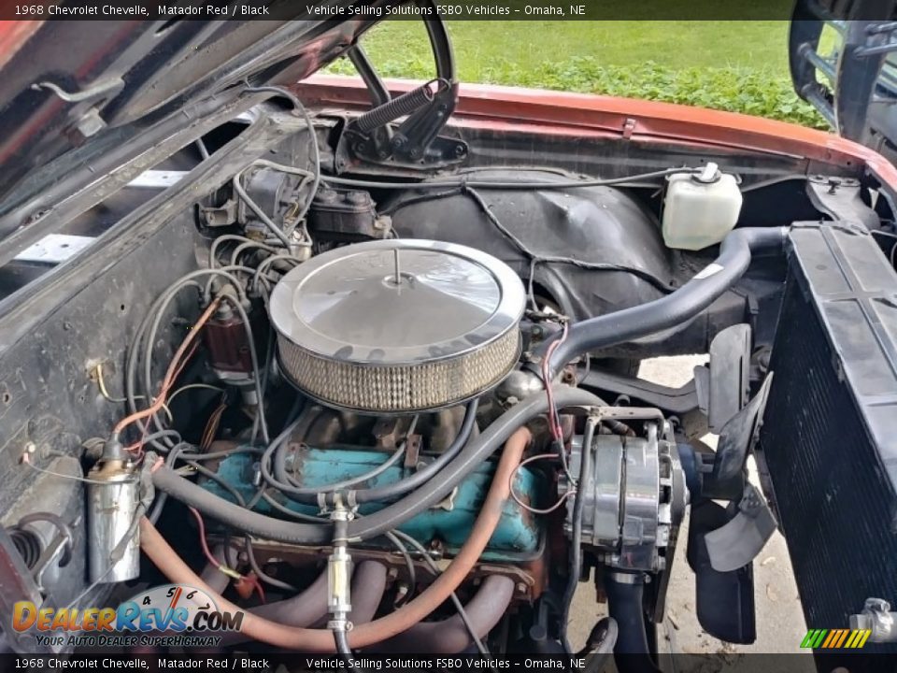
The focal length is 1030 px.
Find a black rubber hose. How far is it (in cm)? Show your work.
Location: (388, 513)
Endpoints: (156, 487), (605, 405)
Apparent span = √((605 − 156)² + (487 − 405)²) = 456 px
Actual span ≈ 56.4 cm
Distance = focal length × actual span / apparent span = 1030 × 56.4 / 456 = 127.4 cm
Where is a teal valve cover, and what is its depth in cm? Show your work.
Location: (420, 526)
Endpoints: (202, 479), (541, 523)
Apparent span = √((541 − 202)² + (523 − 479)²) = 342 px
Actual span ≈ 45.3 cm
Distance = focal length × actual span / apparent span = 1030 × 45.3 / 342 = 136.4 cm
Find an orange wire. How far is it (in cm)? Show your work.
Location: (170, 371)
Endpoints: (118, 435), (220, 298)
Apparent span = √((220 − 118)² + (435 − 298)²) = 171 px
Actual span ≈ 22.6 cm
Distance = focal length × actual span / apparent span = 1030 × 22.6 / 171 = 136.1 cm
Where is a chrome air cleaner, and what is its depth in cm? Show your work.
Location: (397, 325)
Endpoints: (277, 331), (520, 316)
Apparent span = √((520 − 277)² + (331 − 316)²) = 243 px
Actual span ≈ 31.0 cm
Distance = focal length × actual span / apparent span = 1030 × 31.0 / 243 = 131.4 cm
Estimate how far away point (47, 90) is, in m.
0.951
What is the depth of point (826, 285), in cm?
145.8
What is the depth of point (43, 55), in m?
0.933
